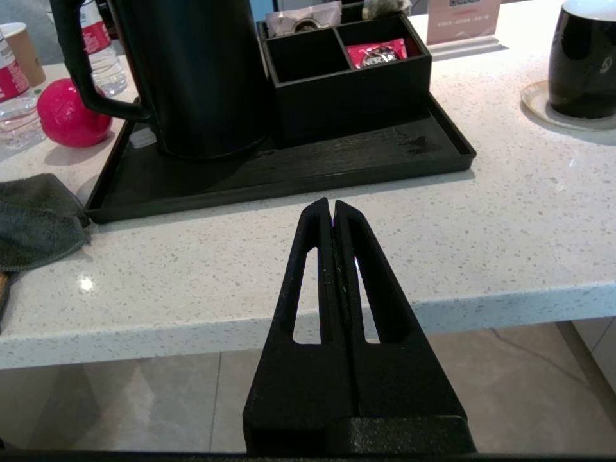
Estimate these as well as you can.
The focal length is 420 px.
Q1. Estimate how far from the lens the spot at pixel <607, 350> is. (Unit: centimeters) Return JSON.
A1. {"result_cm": 99.3}

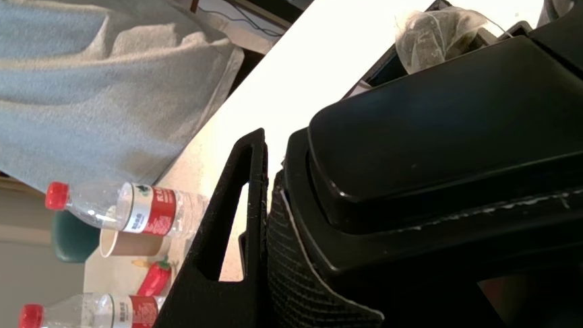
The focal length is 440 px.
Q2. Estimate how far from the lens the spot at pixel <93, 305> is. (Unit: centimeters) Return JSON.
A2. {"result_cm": 50.4}

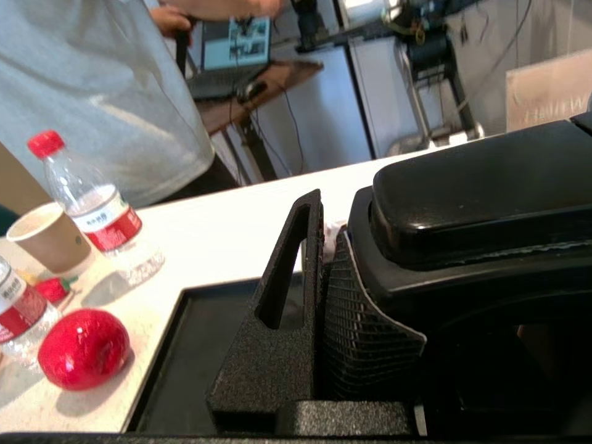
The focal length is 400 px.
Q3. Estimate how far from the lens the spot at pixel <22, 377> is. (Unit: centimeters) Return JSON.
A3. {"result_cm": 47.7}

